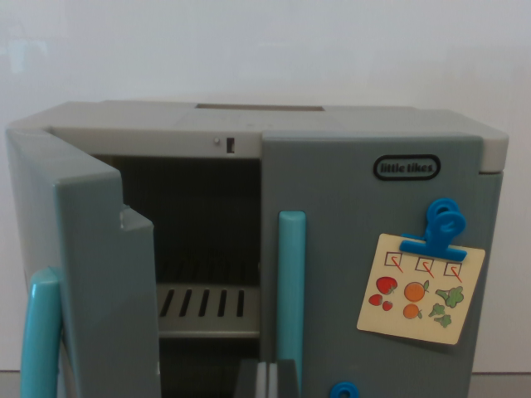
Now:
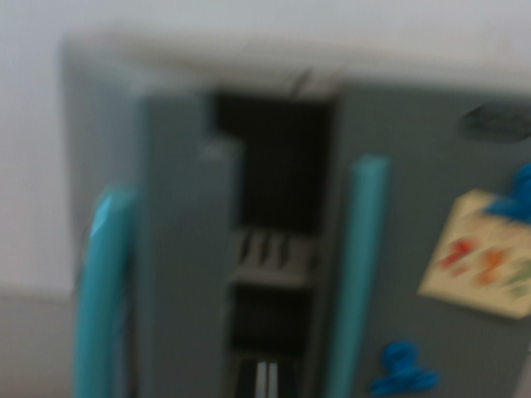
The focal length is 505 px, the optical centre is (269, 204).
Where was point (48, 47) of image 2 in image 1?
[14, 113]
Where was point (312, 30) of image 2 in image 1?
[260, 80]
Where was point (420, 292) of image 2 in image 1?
[359, 328]
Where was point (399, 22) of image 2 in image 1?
[340, 68]
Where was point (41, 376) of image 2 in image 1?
out of view
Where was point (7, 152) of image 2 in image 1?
out of view
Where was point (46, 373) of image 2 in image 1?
out of view
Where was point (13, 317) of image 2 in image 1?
out of view
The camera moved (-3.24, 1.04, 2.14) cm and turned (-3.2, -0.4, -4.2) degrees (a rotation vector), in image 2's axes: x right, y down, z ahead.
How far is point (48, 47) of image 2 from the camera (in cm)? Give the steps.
Match in image 1: (14, 113)
Lens distortion: small
Without the rotation = (14, 113) rotated by (3.2, 0.4, 4.2) degrees = (24, 65)
Disparity in x = 24 − 48 = -24 px
Pixels from centre = 24 − 269 = -245 px
Depth = (focal length × move right − pixels from centre × move ahead) / disparity = (505 × (-3.24) − (-245) × 2.14) / (-24) = (-1636.2 − (-524.3)) / (-24) = -1111.9 / (-24) = 46.3 cm
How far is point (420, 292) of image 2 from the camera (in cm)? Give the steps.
Match in image 1: (359, 328)
Lens distortion: small
Without the rotation = (359, 328) rotated by (3.2, 0.4, 4.2) degrees = (353, 305)
Disparity in x = 353 − 420 = -67 px
Pixels from centre = 353 − 269 = 84 px
Depth = (focal length × move right − pixels from centre × move ahead) / disparity = (505 × (-3.24) − 84 × 2.14) / (-67) = (-1636.2 − 179.76) / (-67) = -1815.96 / (-67) = 27.1 cm
